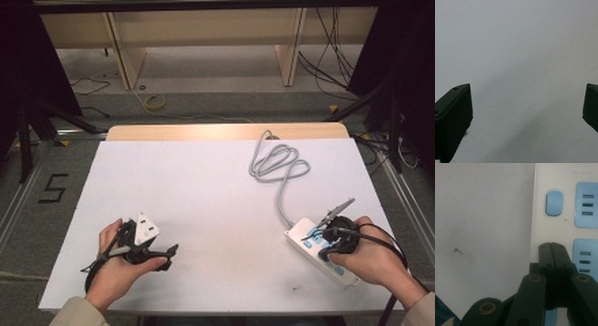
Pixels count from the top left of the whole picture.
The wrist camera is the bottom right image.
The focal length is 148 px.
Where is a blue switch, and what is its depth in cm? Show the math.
Pixel: (554, 203)
Opposite edges: (554, 190), (554, 216)
Span in the image = 216 − 190 = 26 px
Actual span ≈ 1.9 cm
Depth = focal length × actual span ÷ span in the image = 148 × 1.9 ÷ 26 = 10.8 cm
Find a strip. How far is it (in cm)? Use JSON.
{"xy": [543, 224], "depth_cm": 11.0}
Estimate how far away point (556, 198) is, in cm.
10.8
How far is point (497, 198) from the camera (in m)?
0.14
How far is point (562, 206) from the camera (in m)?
0.11
